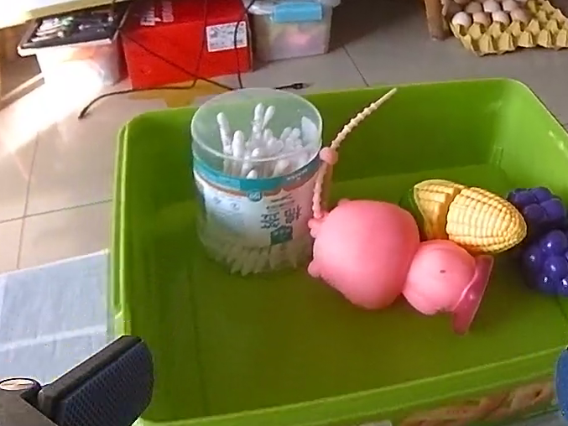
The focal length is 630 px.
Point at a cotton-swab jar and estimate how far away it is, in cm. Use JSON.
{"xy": [257, 184], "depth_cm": 29.8}
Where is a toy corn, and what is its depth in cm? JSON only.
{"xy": [468, 210], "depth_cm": 31.7}
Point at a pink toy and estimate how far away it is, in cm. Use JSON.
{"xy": [389, 254], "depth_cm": 30.4}
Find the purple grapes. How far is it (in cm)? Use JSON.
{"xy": [553, 238], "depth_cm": 32.1}
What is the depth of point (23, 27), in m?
0.997
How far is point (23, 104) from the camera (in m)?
1.060
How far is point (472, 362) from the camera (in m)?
0.303
